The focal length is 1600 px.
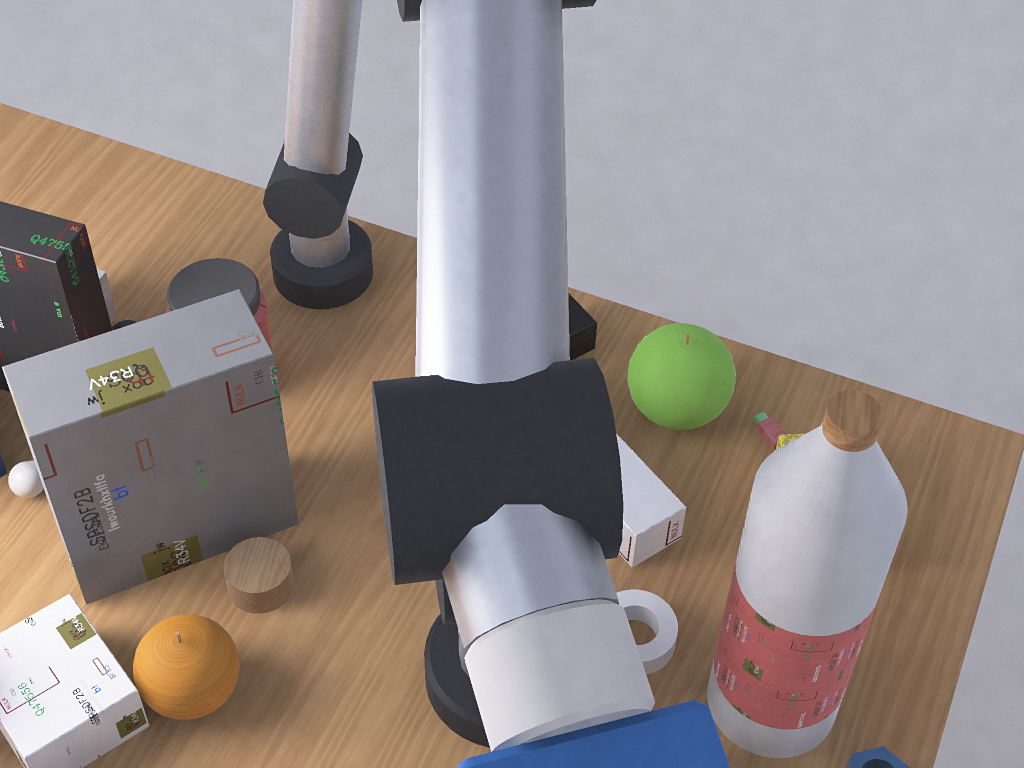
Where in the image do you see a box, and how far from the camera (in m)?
(158, 442), 1.039 m

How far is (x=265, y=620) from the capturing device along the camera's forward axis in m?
1.12

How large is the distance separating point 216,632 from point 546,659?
0.50 metres

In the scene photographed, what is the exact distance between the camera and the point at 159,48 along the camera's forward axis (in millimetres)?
2785

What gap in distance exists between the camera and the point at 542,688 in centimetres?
59.9

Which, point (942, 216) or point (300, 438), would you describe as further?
point (942, 216)

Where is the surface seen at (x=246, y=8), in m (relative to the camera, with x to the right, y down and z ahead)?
(-0.476, -0.674, 2.863)

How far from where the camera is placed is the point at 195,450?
1061 mm

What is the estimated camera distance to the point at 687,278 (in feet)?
8.04

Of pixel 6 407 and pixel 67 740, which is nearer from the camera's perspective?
pixel 67 740

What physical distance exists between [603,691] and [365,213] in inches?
78.16

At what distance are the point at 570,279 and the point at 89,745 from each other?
1508mm

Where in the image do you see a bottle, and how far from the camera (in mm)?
(806,581), 902 mm

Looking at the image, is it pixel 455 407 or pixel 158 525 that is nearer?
pixel 455 407

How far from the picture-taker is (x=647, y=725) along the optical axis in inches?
24.26

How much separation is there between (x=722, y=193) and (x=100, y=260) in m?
1.42

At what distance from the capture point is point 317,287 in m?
1.29

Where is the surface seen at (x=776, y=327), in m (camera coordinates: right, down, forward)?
(0.396, -0.085, 2.387)

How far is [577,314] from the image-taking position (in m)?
1.27
